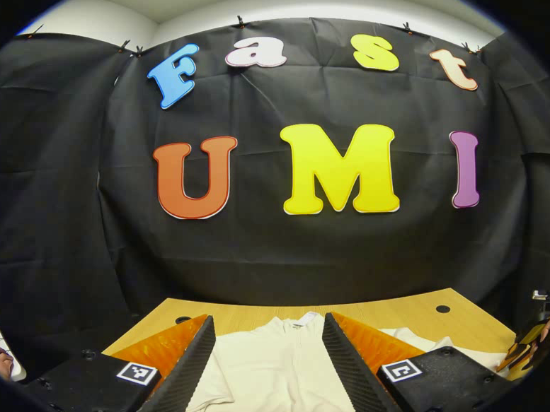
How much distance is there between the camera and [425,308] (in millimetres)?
522

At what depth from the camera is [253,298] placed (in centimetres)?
66.6

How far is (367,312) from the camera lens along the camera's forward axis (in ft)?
1.871

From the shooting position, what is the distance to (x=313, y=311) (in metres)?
0.609

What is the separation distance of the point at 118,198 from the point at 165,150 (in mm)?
268

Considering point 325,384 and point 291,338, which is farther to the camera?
point 291,338

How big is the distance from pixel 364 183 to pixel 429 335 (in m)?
0.513

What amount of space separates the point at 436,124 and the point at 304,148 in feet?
1.523

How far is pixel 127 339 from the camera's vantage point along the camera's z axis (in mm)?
416

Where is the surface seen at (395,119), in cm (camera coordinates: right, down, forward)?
(37.7, -31.8, 59.6)

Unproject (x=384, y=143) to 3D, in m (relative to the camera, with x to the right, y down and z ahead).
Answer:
(0.324, -0.216, 0.596)

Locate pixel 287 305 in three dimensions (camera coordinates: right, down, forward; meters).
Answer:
(0.040, 0.361, 0.658)

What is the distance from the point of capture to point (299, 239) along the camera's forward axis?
2.104ft

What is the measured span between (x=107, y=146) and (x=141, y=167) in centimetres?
20.2

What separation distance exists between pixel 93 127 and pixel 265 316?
100.6 cm

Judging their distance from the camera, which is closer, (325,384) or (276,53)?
(325,384)

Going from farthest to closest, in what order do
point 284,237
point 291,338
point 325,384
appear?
point 284,237 → point 291,338 → point 325,384

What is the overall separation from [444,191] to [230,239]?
2.278 feet

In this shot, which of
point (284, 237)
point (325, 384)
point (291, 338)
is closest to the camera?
point (325, 384)

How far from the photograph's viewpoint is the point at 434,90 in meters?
0.544

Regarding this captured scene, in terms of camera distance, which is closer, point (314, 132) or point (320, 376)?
point (320, 376)

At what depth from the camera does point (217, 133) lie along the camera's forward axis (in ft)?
2.216

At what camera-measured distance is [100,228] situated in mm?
675
